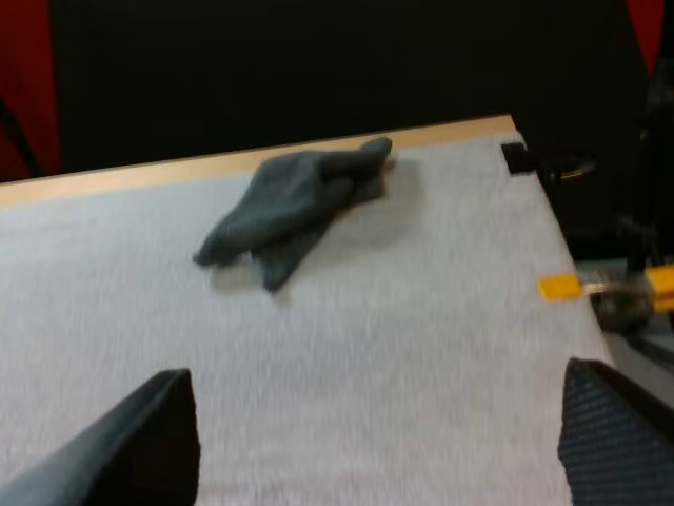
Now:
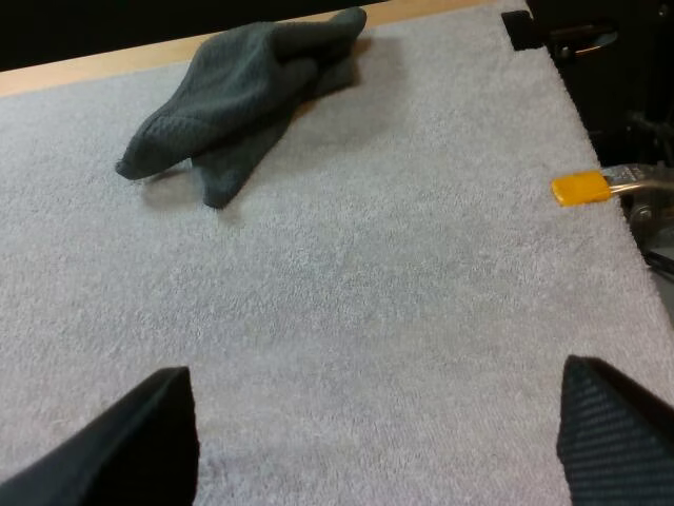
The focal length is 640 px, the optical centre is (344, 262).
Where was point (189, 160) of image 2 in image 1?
[248, 253]
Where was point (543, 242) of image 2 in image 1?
[529, 328]
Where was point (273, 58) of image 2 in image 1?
[319, 178]
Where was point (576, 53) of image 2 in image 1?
[561, 178]
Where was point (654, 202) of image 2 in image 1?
[617, 301]
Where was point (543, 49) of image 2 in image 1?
[534, 175]
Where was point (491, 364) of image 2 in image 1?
[486, 418]
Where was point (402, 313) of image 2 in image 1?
[418, 378]
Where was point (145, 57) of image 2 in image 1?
[210, 168]
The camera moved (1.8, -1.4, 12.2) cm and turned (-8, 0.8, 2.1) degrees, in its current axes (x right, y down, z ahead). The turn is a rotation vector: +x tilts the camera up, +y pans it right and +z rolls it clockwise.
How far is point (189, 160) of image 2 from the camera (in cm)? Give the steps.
In image 1: (248, 253)
Lens distortion: small
Corrected for the turn = (248, 253) rotated by (8, -0.8, -2.1) degrees = (236, 167)
Parallax in x = 236 - 189 = 47 px
Pixels from centre = 236 - 344 = -108 px
Depth = (focal length * move right - pixels from centre * move ahead) / parallax = (640 * 1.8 - (-108) * 12.2) / 47 = (1152 - (-1317.6)) / 47 = 2469.6 / 47 = 52.5 cm
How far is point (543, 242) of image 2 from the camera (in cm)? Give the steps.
In image 1: (529, 328)
Lens distortion: small
Corrected for the turn = (529, 328) rotated by (8, -0.8, -2.1) degrees = (519, 232)
Parallax in x = 519 - 543 = -24 px
Pixels from centre = 519 - 344 = 175 px
Depth = (focal length * move right - pixels from centre * move ahead) / parallax = (640 * 1.8 - 175 * 12.2) / (-24) = (1152 - 2135) / (-24) = -983 / (-24) = 41.0 cm
